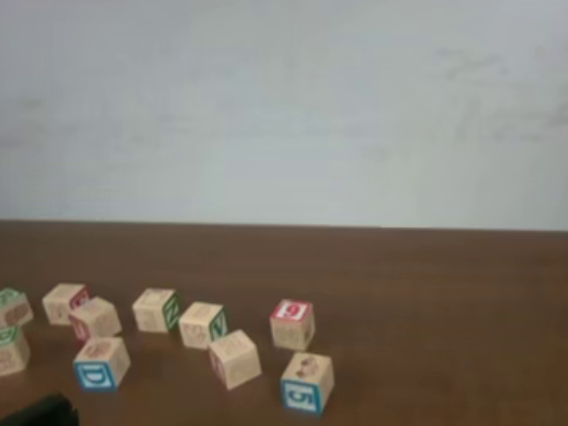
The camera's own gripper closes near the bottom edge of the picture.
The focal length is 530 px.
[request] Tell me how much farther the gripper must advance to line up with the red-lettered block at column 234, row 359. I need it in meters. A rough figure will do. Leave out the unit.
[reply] 0.26
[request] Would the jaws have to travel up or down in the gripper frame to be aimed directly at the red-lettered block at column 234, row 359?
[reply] down
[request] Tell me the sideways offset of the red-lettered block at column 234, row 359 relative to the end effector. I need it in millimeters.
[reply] 72 to the left
